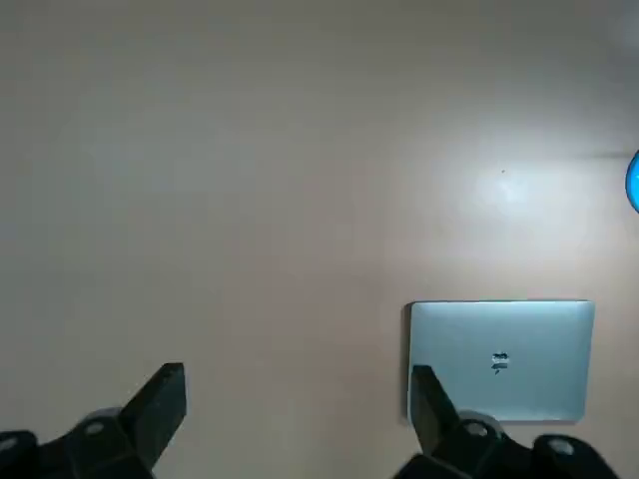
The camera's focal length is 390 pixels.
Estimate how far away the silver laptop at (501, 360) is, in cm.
65.1
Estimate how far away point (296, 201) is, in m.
0.614
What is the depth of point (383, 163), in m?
0.606
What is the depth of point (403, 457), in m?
0.674
